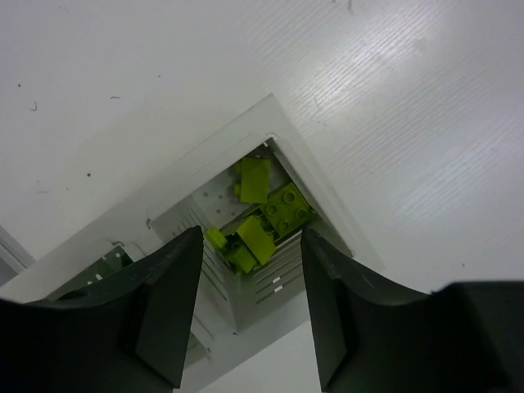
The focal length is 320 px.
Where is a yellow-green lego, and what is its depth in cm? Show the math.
Location: (251, 190)
Opposite edges: (252, 158), (252, 202)
Apparent span = 202 - 158 = 44 px
Physical span ~ 3.2 cm
Distance from the camera = focal length * physical span / apparent span = 320 * 3.2 / 44 = 23.3 cm
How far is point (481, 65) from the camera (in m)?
0.277
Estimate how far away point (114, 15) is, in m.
0.259
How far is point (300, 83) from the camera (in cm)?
27.3
